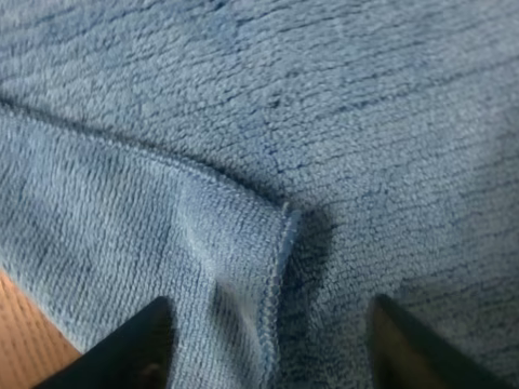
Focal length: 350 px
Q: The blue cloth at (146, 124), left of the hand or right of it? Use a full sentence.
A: To bring the tool in line with the blue cloth, nudge it left.
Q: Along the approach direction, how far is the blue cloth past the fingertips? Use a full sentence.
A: For the fingertips to be even with the blue cloth, the arm must advance 4.8 centimetres.
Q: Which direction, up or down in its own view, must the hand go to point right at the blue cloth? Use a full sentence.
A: In the gripper's camera frame, the direction toward the blue cloth is up.
